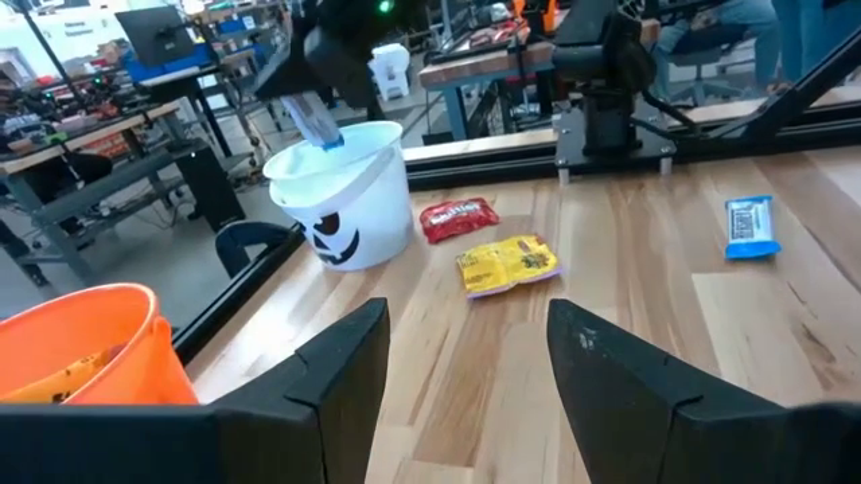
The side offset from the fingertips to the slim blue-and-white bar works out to twelve centimetres left.
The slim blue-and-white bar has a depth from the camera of forty-three centimetres.
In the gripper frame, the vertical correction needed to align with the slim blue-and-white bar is two centimetres up.
